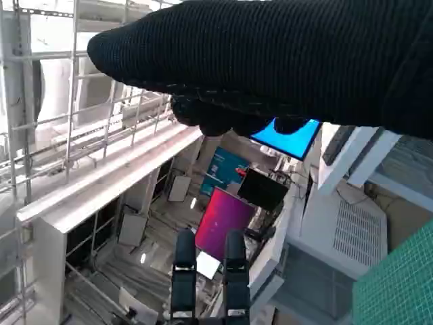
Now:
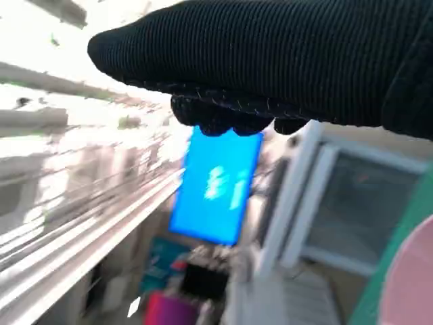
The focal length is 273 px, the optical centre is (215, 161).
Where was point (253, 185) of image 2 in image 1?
hidden
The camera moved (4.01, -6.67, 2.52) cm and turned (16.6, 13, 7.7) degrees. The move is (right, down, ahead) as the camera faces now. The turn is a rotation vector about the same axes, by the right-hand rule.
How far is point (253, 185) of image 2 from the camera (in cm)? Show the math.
Match in image 1: hidden, so can't triangulate
Depth by eye ≈ 83.4 cm
